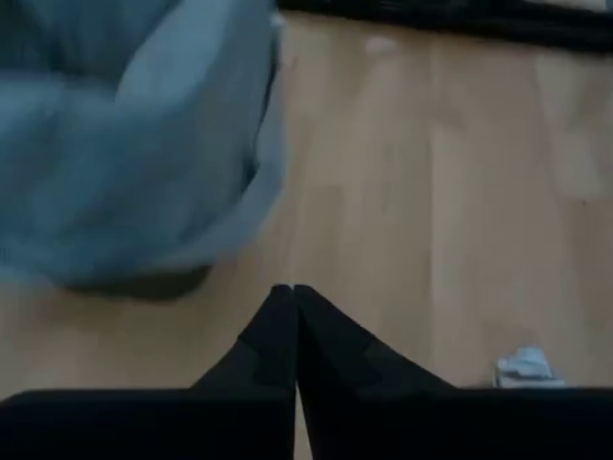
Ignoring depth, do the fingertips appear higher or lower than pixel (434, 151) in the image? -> lower
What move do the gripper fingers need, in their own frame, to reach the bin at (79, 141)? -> 77 mm left / 36 mm up / 56 mm forward
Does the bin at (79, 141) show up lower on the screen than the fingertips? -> no
